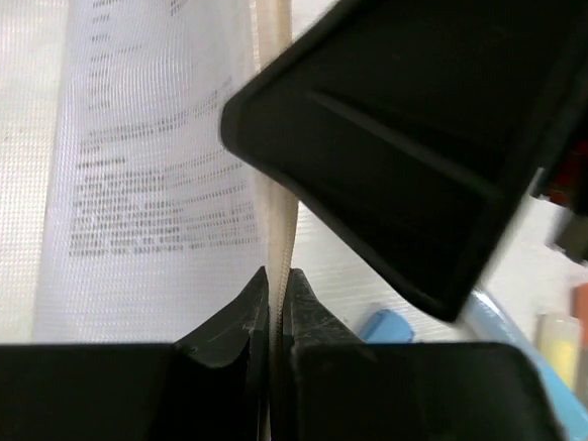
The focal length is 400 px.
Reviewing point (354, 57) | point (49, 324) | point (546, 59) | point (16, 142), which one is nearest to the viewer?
point (546, 59)

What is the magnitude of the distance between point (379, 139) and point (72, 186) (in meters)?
0.228

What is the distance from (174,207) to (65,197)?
0.066m

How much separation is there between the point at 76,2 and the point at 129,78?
7.3 centimetres

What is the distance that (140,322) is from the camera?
0.232m

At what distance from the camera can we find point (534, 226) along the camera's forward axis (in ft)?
0.917

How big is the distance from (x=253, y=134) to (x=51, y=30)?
0.852 ft

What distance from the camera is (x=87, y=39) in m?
0.267

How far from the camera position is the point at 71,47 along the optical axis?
26.8 centimetres

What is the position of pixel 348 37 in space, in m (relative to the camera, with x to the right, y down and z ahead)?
(0.011, -0.036, 0.079)

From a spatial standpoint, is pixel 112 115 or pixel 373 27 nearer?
pixel 373 27

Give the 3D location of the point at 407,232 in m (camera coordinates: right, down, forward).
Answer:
(0.022, 0.002, 0.076)

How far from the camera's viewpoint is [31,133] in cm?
25.8

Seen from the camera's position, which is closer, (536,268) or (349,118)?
(349,118)

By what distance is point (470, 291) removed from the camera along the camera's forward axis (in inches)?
2.58

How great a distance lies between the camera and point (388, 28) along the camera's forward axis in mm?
74

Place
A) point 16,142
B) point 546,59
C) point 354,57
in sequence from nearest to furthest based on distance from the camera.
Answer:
point 546,59 → point 354,57 → point 16,142

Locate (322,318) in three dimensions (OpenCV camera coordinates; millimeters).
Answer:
(7, 23, 92)

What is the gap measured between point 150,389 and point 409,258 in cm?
5.3

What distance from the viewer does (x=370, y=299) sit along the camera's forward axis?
0.256 meters

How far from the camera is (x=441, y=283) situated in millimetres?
69

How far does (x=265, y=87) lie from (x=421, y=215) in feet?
0.158

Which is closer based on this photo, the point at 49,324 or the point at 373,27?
the point at 373,27
